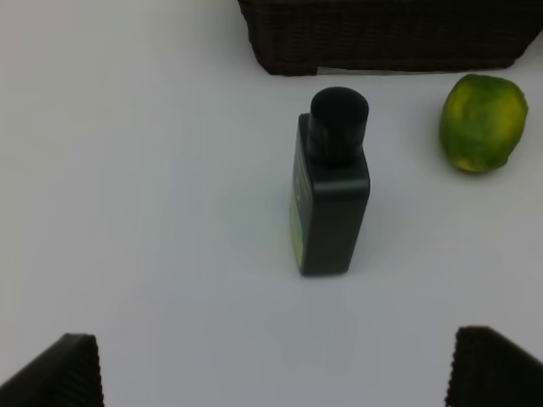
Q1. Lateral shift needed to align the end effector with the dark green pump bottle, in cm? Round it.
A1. 4 to the right

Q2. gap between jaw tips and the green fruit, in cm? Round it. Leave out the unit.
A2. 37

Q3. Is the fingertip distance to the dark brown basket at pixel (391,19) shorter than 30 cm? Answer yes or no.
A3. no

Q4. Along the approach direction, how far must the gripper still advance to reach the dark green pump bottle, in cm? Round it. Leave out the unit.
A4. 21

